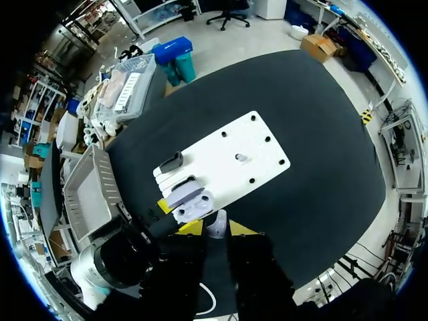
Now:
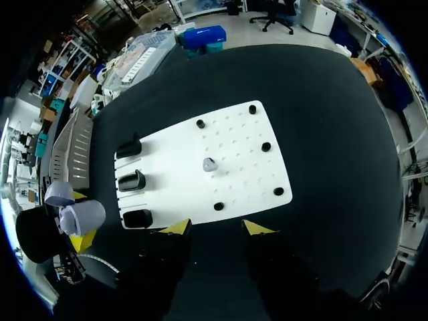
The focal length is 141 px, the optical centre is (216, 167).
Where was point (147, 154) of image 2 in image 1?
[188, 163]
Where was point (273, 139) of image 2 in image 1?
[270, 133]
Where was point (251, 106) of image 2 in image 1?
[252, 116]
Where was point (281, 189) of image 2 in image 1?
[283, 160]
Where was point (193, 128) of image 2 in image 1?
[220, 138]
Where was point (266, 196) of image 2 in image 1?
[276, 167]
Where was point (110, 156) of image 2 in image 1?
[146, 176]
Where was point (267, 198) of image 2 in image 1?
[277, 167]
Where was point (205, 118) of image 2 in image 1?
[225, 129]
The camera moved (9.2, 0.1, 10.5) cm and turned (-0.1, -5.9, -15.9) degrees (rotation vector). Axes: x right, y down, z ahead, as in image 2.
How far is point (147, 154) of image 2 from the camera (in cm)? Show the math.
Same point in image 1: (188, 163)
Lens distortion: too large to triangulate
Estimated depth ~ 22.2 cm
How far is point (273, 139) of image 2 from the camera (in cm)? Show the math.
Same point in image 1: (270, 133)
Lens distortion: too large to triangulate
Estimated depth ~ 18.6 cm
